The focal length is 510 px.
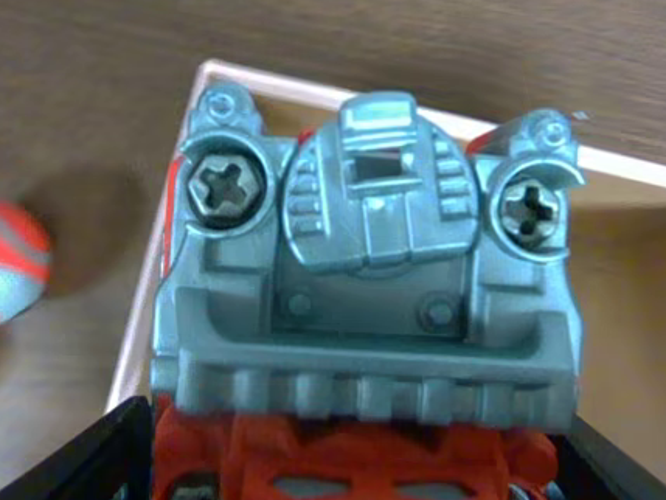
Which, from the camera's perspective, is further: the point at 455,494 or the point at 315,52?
the point at 315,52

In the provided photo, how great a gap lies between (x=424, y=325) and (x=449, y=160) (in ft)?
0.080

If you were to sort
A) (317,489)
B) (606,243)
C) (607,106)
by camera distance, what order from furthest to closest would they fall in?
(607,106), (606,243), (317,489)

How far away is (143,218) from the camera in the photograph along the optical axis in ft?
0.864

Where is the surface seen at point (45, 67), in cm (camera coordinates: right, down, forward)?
(-15.8, -10.1, 26.9)

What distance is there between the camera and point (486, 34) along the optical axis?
0.871ft

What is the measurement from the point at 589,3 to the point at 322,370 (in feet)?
0.938

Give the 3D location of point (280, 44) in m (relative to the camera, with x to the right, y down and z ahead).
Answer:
(-0.029, -0.112, 0.270)

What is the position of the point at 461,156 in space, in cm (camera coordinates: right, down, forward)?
(1.9, -1.4, 7.3)

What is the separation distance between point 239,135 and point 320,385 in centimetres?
3.5

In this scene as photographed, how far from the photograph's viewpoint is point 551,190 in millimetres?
76

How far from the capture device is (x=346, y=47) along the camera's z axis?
0.876 feet

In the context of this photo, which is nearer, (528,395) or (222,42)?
(528,395)

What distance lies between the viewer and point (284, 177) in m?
0.072

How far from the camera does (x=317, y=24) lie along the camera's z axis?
270mm

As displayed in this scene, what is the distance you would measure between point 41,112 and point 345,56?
16.8 centimetres

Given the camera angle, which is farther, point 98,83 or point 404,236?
point 98,83

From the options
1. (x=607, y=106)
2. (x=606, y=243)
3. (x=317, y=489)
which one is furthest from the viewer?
(x=607, y=106)

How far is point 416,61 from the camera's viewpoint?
10.38 inches

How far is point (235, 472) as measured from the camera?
0.219ft

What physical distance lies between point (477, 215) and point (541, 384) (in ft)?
0.080

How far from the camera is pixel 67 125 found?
10.48 inches

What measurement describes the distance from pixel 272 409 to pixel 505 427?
0.105 ft
